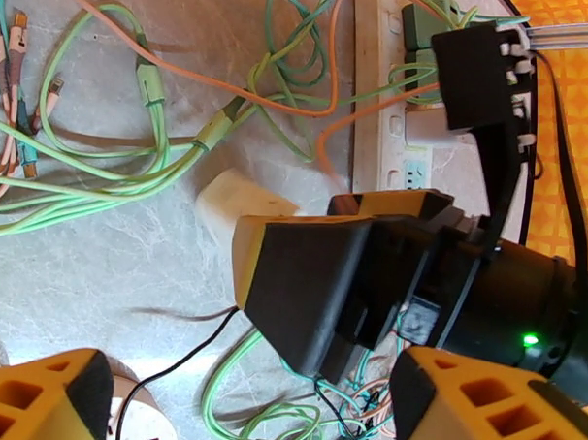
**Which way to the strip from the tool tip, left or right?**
Right.

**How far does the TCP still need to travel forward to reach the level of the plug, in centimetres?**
13.5 centimeters.

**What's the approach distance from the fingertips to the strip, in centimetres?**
23.1 centimeters.

